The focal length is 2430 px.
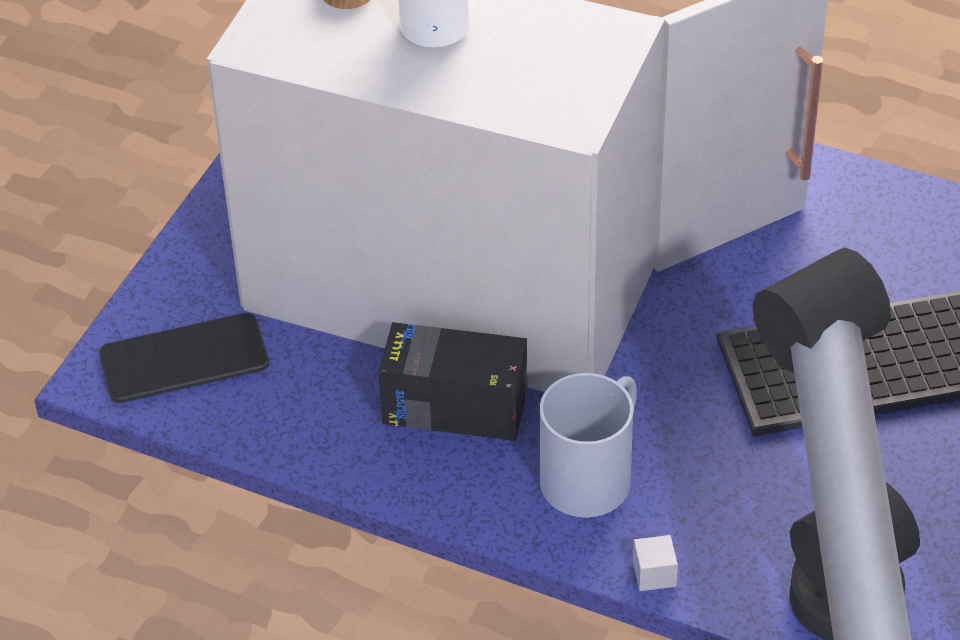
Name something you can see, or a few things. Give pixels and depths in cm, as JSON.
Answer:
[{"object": "block", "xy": [655, 563], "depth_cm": 219.7}, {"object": "mug", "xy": [587, 465], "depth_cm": 222.1}]

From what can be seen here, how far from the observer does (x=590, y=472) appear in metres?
2.229

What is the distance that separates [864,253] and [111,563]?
1256 mm

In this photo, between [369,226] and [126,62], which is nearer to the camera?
[369,226]

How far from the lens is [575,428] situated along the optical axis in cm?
231.0

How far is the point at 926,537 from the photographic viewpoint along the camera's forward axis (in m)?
2.253

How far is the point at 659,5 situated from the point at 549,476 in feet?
6.309

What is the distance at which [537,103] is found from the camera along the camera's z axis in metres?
2.174

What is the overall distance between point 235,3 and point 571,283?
1.949m

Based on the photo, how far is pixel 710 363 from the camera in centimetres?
240.5

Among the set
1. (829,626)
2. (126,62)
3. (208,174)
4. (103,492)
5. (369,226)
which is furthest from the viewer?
(126,62)

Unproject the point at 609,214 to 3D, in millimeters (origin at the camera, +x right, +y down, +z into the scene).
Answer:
(119, -97, 2234)

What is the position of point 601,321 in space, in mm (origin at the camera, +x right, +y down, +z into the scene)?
(116, 1, 2318)

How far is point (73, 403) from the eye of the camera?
7.831 ft

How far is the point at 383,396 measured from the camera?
2328 millimetres

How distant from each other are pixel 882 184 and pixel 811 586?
56.5 cm

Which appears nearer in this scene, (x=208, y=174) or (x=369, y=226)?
(x=369, y=226)

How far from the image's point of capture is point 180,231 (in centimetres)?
254.5
